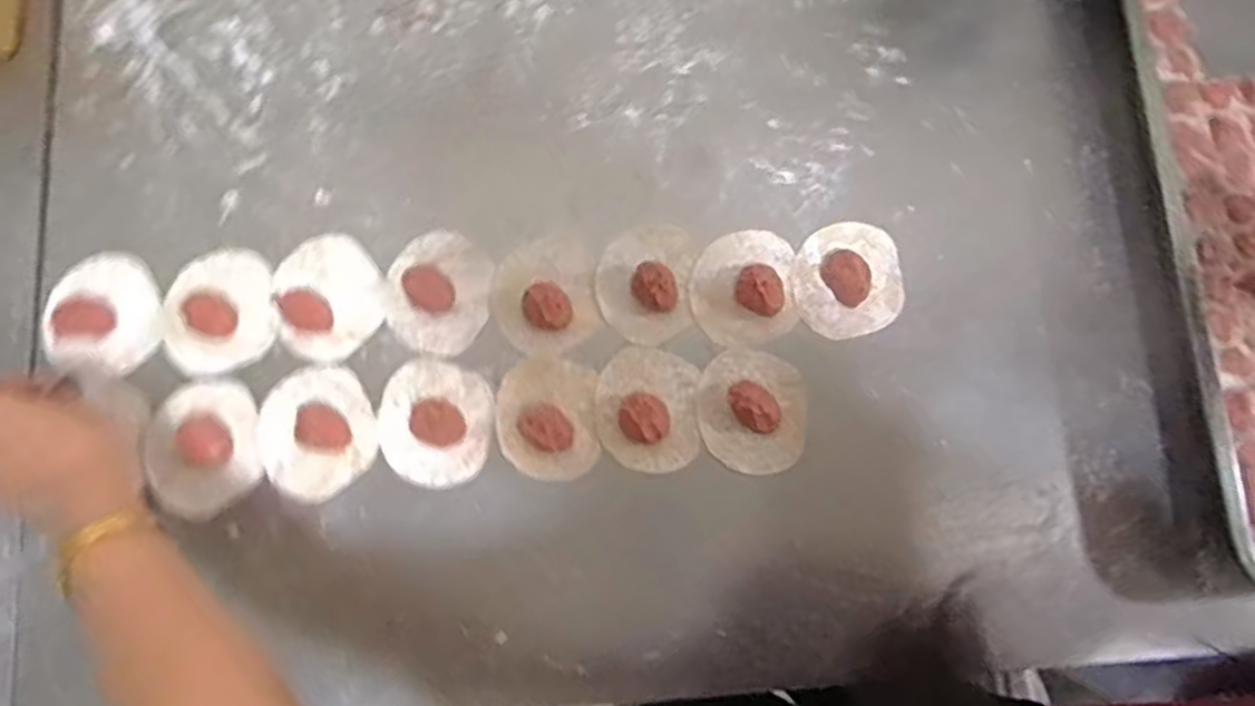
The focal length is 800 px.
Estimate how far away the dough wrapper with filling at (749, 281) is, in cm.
57.5
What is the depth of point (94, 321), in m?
0.560
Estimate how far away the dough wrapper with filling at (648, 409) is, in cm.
55.8
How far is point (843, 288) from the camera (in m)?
0.560
